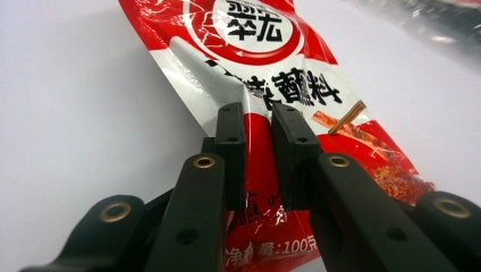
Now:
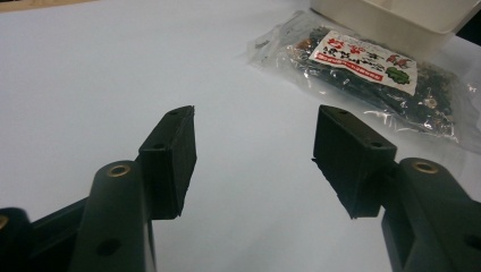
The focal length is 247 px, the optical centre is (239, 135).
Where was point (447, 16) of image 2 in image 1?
out of view
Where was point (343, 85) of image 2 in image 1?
[472, 31]
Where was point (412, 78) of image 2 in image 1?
out of view
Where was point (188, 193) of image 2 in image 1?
hidden
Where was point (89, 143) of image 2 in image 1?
hidden
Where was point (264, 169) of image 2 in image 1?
hidden
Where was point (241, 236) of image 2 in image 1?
hidden
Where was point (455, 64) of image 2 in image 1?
out of view
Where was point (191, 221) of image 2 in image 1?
hidden
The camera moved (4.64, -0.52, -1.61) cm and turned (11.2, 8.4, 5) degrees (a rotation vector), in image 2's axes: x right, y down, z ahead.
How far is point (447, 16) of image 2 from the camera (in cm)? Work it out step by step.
Same point in image 1: out of view, so can't triangulate
Estimated depth ≈ 39.9 cm
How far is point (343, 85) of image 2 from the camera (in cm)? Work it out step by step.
Same point in image 1: (472, 31)
Lens distortion: small
Corrected for the turn = (472, 31) rotated by (-11.2, -8.4, -5) degrees = (394, 77)
Disparity in x = 394 − 343 = 51 px
Pixels from centre = 394 − 239 = 155 px
Depth = (focal length × move right − pixels from centre × move ahead) ÷ disparity = (247 × 4.64 − 155 × (-1.61)) ÷ 51 = (1146.08 − (-249.55)) ÷ 51 = 1395.63 ÷ 51 = 27.4 cm
